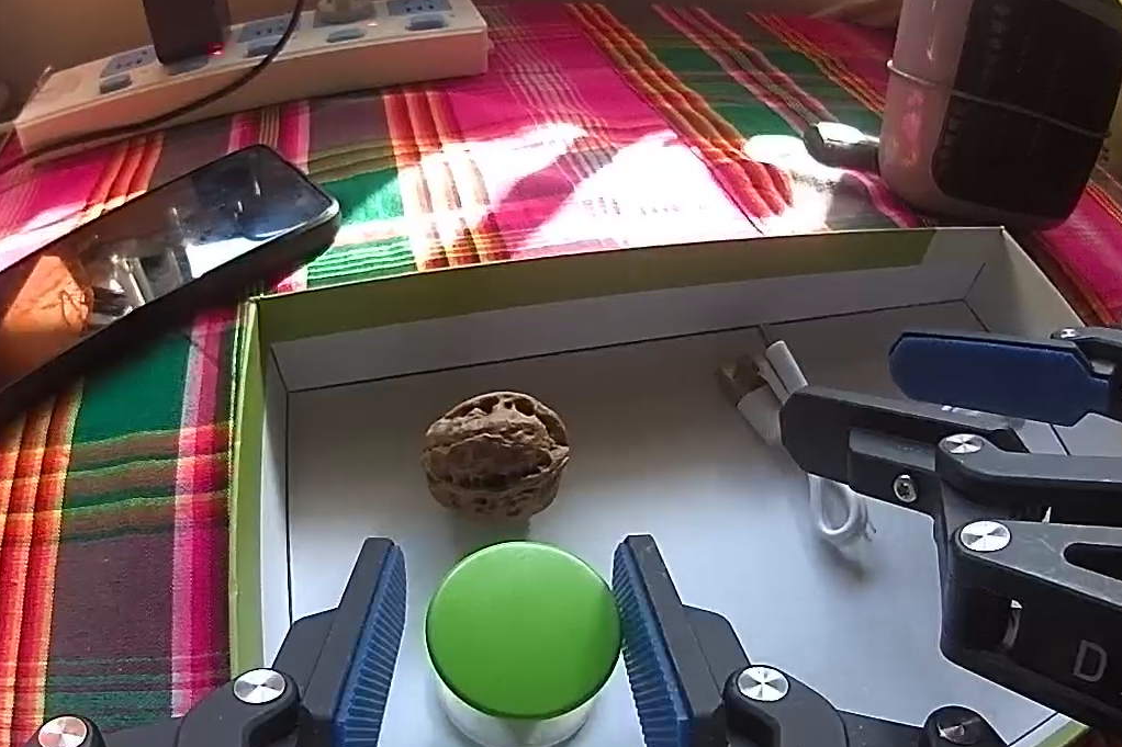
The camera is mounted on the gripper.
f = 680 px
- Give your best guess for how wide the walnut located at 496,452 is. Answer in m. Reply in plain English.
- From the image, the width of the walnut located at 496,452 is estimated at 0.030m.
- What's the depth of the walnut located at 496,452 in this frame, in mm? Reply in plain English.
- Along the camera's viewing axis, the walnut located at 496,452 is 139mm out.
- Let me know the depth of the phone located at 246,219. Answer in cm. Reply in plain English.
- Along the camera's viewing axis, the phone located at 246,219 is 21.7cm out.
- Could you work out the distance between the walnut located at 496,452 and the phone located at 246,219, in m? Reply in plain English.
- Measured in 3D, the distance from the walnut located at 496,452 to the phone located at 246,219 is 0.137m.
